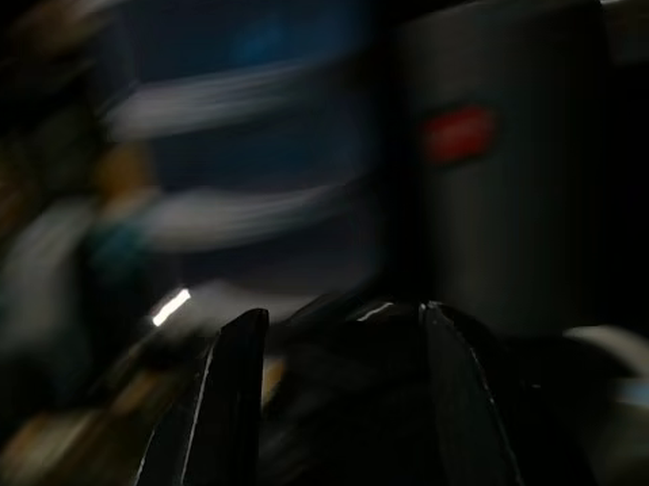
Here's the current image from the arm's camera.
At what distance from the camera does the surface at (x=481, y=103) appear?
The surface at (x=481, y=103) sits about 36.2 cm away.
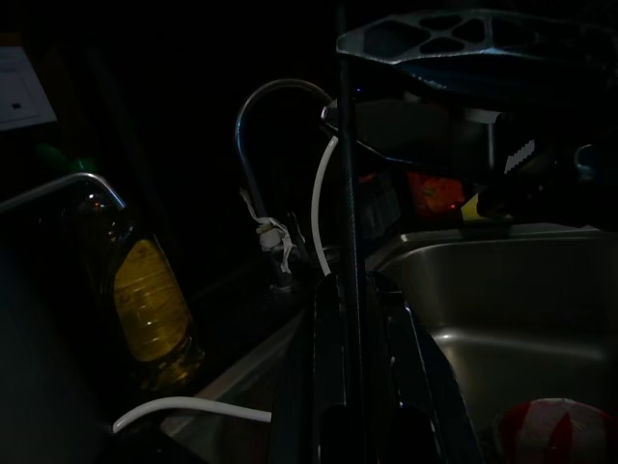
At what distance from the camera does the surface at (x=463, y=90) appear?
The surface at (x=463, y=90) sits about 9.0 cm away.
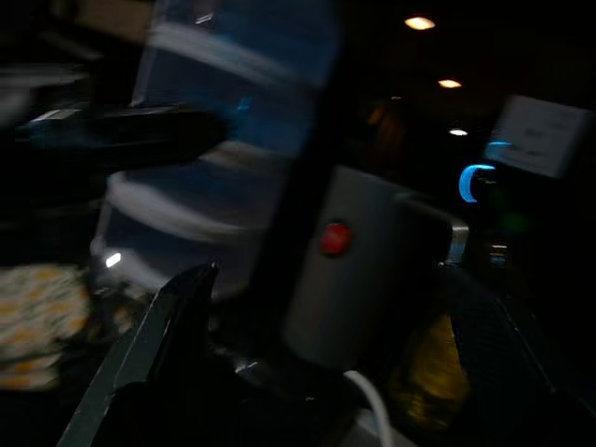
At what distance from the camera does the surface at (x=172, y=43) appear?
The surface at (x=172, y=43) sits about 41.4 cm away.
